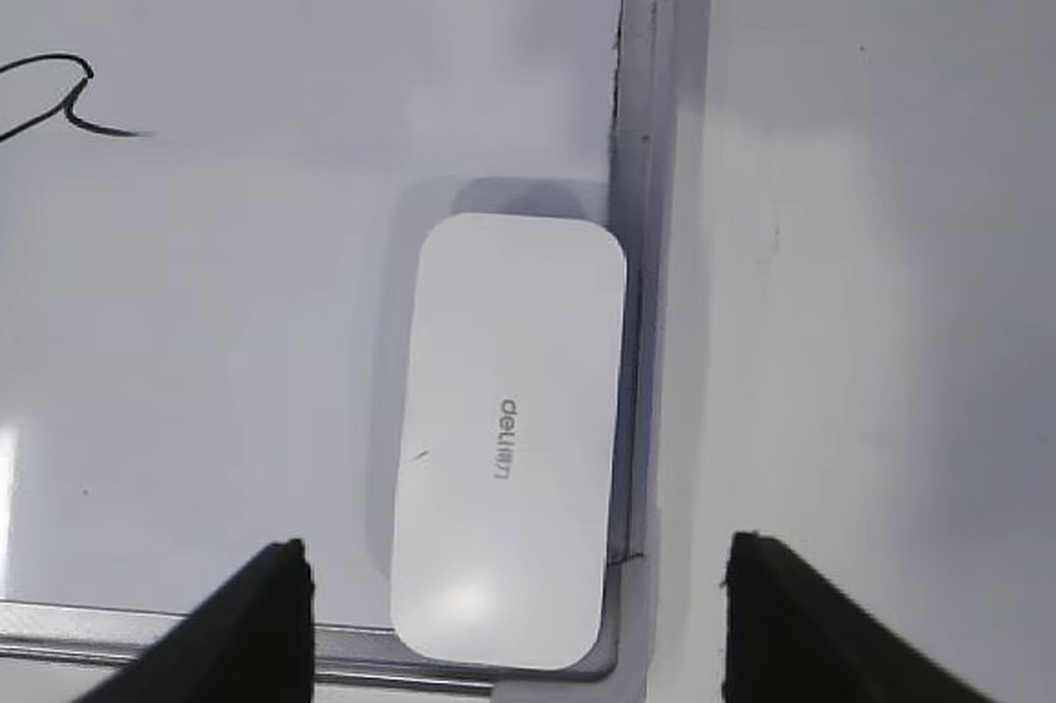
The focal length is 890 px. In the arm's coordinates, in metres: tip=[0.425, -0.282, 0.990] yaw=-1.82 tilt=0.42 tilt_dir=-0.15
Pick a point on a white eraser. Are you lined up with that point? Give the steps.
White eraser: pixel (505, 440)
Where the gripper would land: (526, 490)
Offset right in the image ≈ -0.006 m
Offset up in the image ≈ 0.014 m
Image right, in the arm's axes = (cos(yaw), sin(yaw)) = (cos(-1.82), sin(-1.82)) = (-0.247, -0.969)
Image up, in the arm's axes = (-sin(yaw), cos(yaw)) = (0.969, -0.247)
Move = offset right × image right + offset up × image up = -0.006 × (-0.247, -0.969) + 0.014 × (0.969, -0.247) = (0.015, 0.002) m
Goal = tip + move = (0.425, -0.282) + (0.015, 0.002) = (0.440, -0.280) m
Length of the move = √(0.015² + 0.002²) = 0.015 m
Lined up (within 0.02 m)? 0.015 < 0.02, so yes
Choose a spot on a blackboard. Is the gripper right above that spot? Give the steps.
Blackboard: pixel (211, 366)
Where the gripper would land: (526, 490)
Offset right in the image ≈ -0.105 m
Offset up in the image ≈ 0.037 m
Image right, in the arm's axes = (cos(yaw), sin(yaw)) = (cos(-1.82), sin(-1.82)) = (-0.247, -0.969)
Image up, in the arm's axes = (-sin(yaw), cos(yaw)) = (0.969, -0.247)
Move = offset right × image right + offset up × image up = -0.105 × (-0.247, -0.969) + 0.037 × (0.969, -0.247) = (0.062, 0.093) m
Goal = tip + move = (0.425, -0.282) + (0.062, 0.093) = (0.487, -0.189) m
Length of the move = √(0.062² + 0.093²) = 0.112 m
Lined up (within 0.02 m)? 0.112 ≥ 0.02, so no
